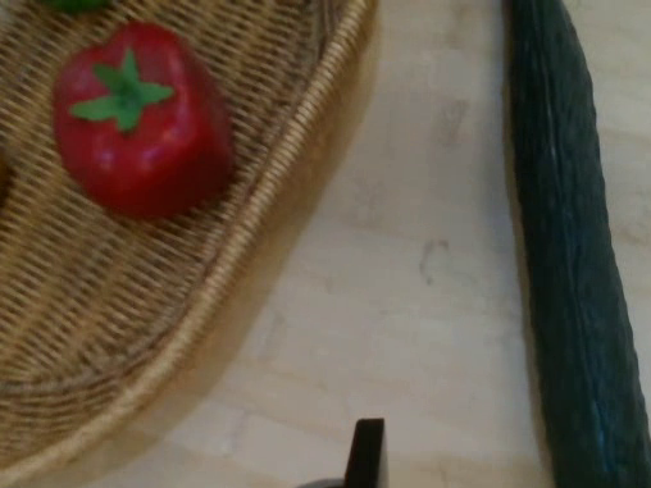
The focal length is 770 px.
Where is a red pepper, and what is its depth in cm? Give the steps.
Pixel: (144, 137)
Opposite edges: (68, 171), (216, 83)
Apparent size = √((216 − 68)² + (171 − 83)²) = 172 px
True size ≈ 7.5 cm
Depth = focal length × true size ÷ apparent size = 770 × 7.5 ÷ 172 = 33.6 cm
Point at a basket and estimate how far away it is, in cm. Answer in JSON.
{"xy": [109, 297], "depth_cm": 37.3}
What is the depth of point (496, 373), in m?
0.34
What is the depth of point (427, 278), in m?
0.36
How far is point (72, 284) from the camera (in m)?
0.38
